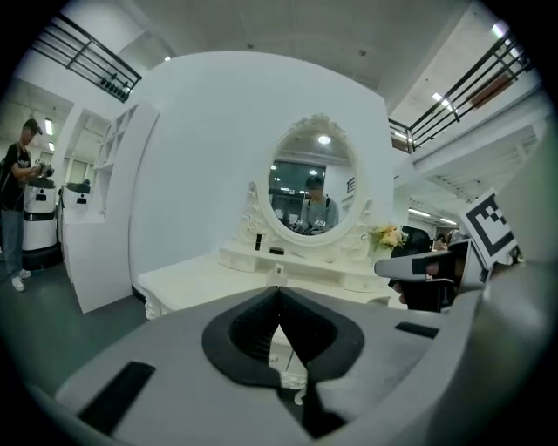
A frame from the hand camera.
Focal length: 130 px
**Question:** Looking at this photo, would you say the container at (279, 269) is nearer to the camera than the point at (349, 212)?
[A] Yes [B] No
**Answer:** [A] Yes

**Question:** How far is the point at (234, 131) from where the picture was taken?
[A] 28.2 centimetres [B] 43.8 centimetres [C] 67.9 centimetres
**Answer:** [C] 67.9 centimetres

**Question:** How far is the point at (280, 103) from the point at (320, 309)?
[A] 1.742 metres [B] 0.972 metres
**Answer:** [B] 0.972 metres

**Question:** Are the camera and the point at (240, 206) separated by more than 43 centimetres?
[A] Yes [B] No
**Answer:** [A] Yes

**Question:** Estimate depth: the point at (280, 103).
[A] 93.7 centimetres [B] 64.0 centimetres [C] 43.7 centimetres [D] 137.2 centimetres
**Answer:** [B] 64.0 centimetres

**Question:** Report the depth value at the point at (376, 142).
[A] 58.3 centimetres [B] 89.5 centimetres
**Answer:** [A] 58.3 centimetres

